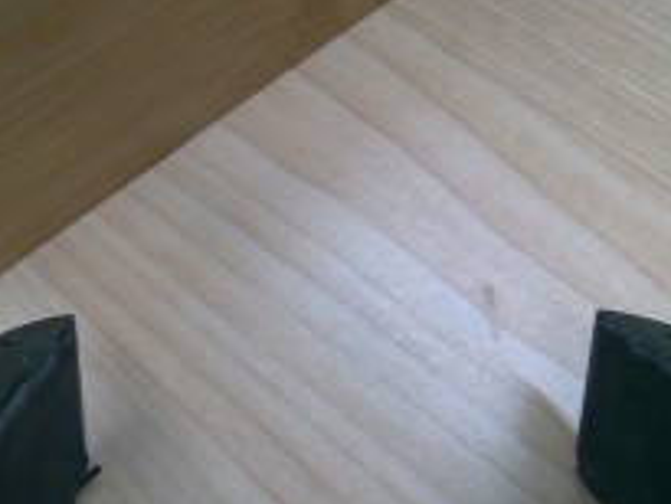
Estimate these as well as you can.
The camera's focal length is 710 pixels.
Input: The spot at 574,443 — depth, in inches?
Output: 4 inches
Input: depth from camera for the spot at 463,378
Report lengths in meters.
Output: 0.11 meters
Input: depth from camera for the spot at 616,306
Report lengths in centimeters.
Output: 12 centimeters
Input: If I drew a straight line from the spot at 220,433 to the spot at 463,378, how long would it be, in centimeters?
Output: 4 centimeters
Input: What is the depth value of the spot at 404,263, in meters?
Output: 0.12 meters
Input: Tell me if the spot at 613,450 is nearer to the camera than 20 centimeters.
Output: yep
